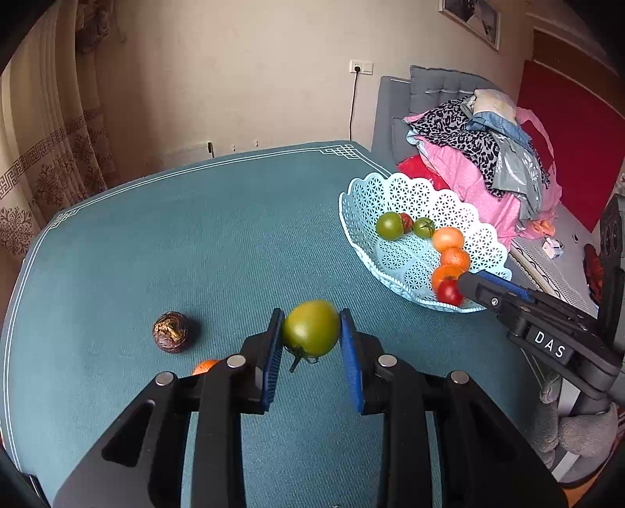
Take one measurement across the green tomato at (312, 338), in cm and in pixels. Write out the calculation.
Actual size ≈ 2.9 cm
Endpoints: (304, 301), (318, 360)
Size in the image = √((318 - 304)² + (360 - 301)²) = 61 px
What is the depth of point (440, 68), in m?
1.106
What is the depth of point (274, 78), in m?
1.050
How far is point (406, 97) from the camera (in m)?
1.268
